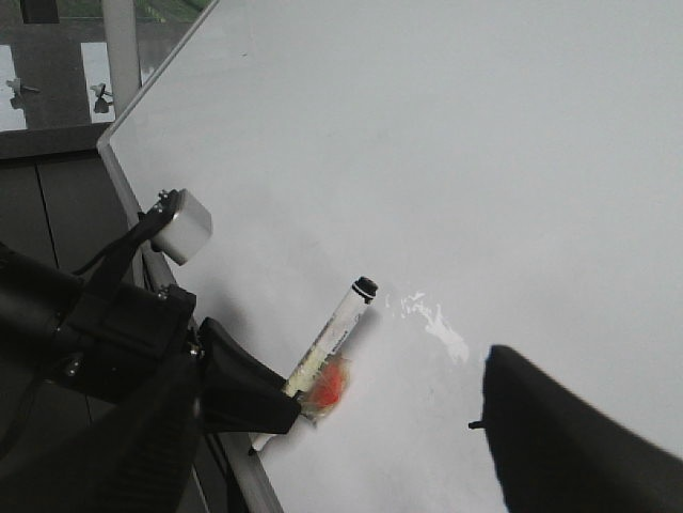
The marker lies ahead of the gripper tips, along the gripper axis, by 193 millimetres.
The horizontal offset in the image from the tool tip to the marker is 12 millimetres to the right.
